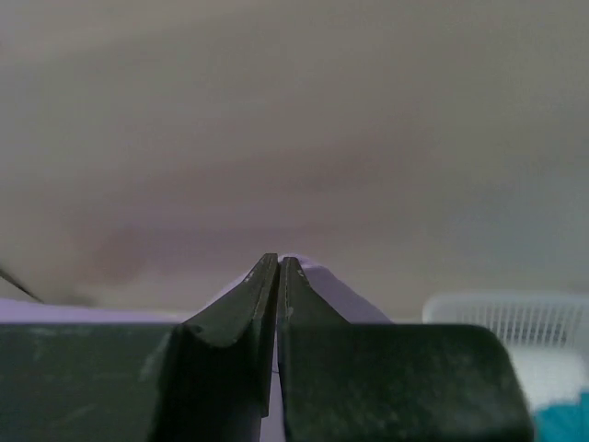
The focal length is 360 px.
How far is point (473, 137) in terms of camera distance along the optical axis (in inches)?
14.80

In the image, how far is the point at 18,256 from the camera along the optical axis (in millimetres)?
737

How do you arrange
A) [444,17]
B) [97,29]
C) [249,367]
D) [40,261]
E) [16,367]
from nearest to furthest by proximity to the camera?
[16,367]
[249,367]
[444,17]
[97,29]
[40,261]

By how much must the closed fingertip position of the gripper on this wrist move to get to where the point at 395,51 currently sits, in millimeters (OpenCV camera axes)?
(99, -178, 181)

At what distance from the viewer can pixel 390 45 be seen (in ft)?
1.075

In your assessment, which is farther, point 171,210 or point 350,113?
point 171,210

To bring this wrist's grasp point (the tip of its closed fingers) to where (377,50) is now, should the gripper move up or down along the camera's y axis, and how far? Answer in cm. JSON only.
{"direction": "up", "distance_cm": 18.0}

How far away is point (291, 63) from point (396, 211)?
0.740ft

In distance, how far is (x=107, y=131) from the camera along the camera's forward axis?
0.456 meters

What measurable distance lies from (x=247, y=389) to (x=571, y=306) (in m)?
0.563

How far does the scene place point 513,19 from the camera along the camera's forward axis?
0.297 metres

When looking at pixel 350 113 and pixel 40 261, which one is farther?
pixel 40 261

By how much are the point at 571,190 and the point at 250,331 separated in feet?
1.506

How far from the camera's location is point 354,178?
1.447 feet

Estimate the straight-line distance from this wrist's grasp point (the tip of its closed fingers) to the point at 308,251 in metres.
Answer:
0.408

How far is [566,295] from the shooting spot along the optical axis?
0.483 m

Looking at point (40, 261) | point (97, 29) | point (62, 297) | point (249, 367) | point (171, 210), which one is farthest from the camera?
point (62, 297)

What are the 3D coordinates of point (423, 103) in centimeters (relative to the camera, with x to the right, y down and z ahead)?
(13.0, -12.3, 36.0)

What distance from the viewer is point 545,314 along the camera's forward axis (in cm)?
50.2

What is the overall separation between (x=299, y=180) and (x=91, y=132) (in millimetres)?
276

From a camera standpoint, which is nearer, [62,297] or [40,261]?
[40,261]

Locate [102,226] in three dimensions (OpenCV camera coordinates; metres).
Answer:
(-0.324, -0.001, 0.603)

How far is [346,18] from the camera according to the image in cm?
31.9

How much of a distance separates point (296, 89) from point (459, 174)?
0.681ft

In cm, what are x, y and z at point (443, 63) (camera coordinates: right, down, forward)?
(13.7, -15.0, 33.1)

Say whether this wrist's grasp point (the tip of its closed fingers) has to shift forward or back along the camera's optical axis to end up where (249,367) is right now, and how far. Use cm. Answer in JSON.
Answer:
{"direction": "back", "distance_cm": 7.7}

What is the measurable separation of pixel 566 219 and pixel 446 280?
0.177 metres
